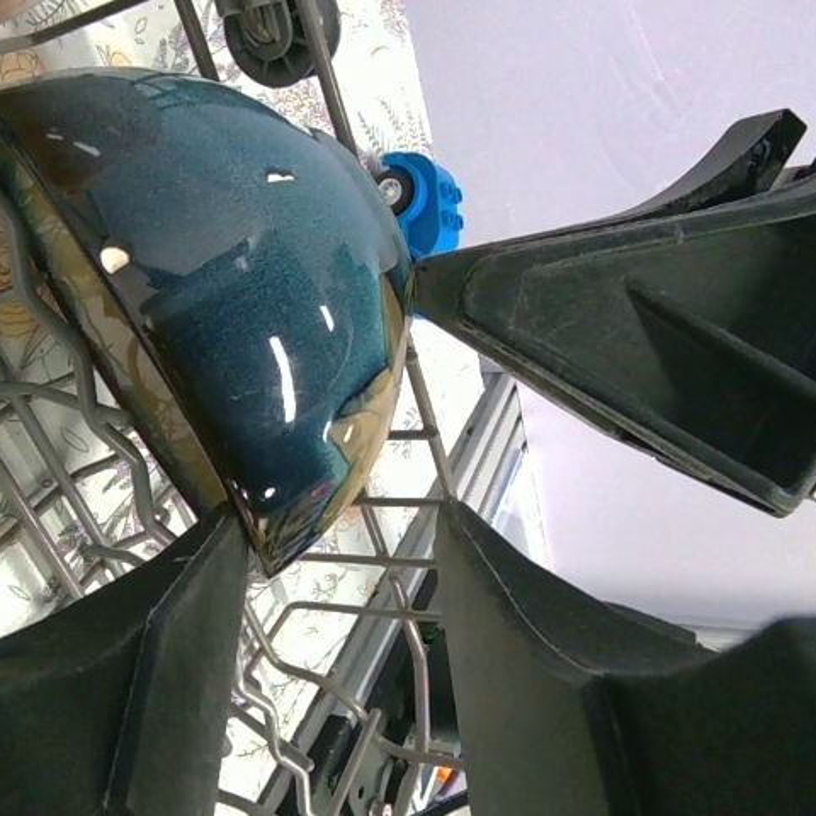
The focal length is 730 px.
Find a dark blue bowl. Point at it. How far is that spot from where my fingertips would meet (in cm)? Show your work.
Where the fingertips would meet: pixel (344, 508), depth ≈ 14.9 cm
Dark blue bowl: pixel (223, 250), depth ≈ 12.5 cm
Ahead = object depth − fingertip depth = 12.5 − 14.9 = -2.4 cm
Right of the fingertips ≈ -2.0 cm
Down from the fingertips ≈ -4.7 cm
Straight-line distance = √(ahead² + right² + down²) = √((-2.4)² + (-2.0)² + (-4.7)²) = 5.6 cm
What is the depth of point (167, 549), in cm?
11.2
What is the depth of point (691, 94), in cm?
50.8
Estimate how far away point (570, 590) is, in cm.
9.6
